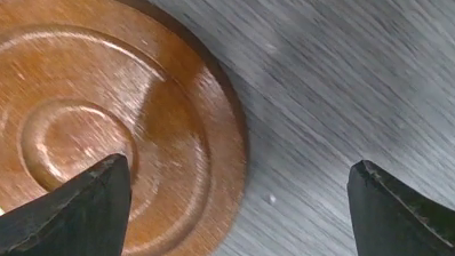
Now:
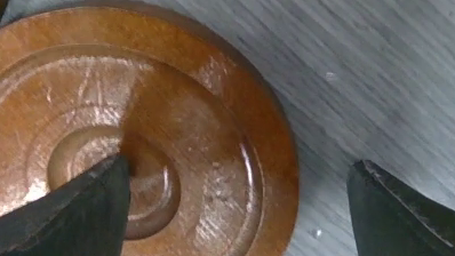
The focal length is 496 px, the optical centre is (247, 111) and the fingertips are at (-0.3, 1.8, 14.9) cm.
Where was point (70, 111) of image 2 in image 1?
[36, 85]
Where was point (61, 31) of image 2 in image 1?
[22, 11]
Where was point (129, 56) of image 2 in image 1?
[85, 33]
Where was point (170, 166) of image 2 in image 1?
[128, 134]
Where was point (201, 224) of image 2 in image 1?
[159, 187]
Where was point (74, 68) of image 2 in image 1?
[38, 45]
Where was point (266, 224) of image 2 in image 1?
[219, 188]
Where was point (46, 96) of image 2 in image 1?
[14, 71]
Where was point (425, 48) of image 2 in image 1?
[357, 20]
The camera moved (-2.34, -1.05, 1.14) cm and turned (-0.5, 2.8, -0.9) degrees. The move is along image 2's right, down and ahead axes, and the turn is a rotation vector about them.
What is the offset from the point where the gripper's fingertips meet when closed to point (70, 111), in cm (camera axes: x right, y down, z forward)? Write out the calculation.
Match in image 1: (36, 85)
Lens distortion: small
Corrected for the turn = (36, 85) rotated by (0.5, -2.8, 0.9) degrees = (7, 76)
Parallax in x = 7 - 70 = -63 px
Pixels from centre = 7 - 247 = -240 px
Depth = (focal length · move right - pixels from centre · move ahead) / parallax = (496 · (-2.34) - (-240) · 1.14) / (-63) = (-1160.64 - (-273.6)) / (-63) = -887.04 / (-63) = 14.1 cm
Right of the camera = (x - centre x) · depth / focal length = (70 - 247) · 14.1 / 496 = -5.0 cm
Down from the camera = (y - centre y) · depth / focal length = (111 - 111) · 14.1 / 496 = 0.0 cm
From the fingertips = (right, down, depth) - fingertips = (-5.0, 0.0, 14.1) - (-0.3, 1.8, 14.9) = (-4.7, -1.8, -0.8) cm
Between the fingers? maybe
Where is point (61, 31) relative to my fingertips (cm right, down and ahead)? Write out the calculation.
Match in image 1: (22, 11)
Lens distortion: small
Corrected for the turn = (22, 11) rotated by (0.5, -2.8, 0.9) degrees = (-7, 0)
Parallax in x = -7 - 61 = -68 px
Pixels from centre = -7 - 247 = -254 px
Depth = (focal length · move right - pixels from centre · move ahead) / parallax = (496 · (-2.34) - (-254) · 1.14) / (-68) = (-1160.64 - (-289.56)) / (-68) = -871.08 / (-68) = 12.8 cm
Right of the camera = (x - centre x) · depth / focal length = (61 - 247) · 12.8 / 496 = -4.8 cm
Down from the camera = (y - centre y) · depth / focal length = (31 - 111) · 12.8 / 496 = -2.1 cm
From the fingertips = (right, down, depth) - fingertips = (-4.8, -2.1, 12.8) - (-0.3, 1.8, 14.9) = (-4.5, -3.9, -2.1) cm
Between the fingers? no
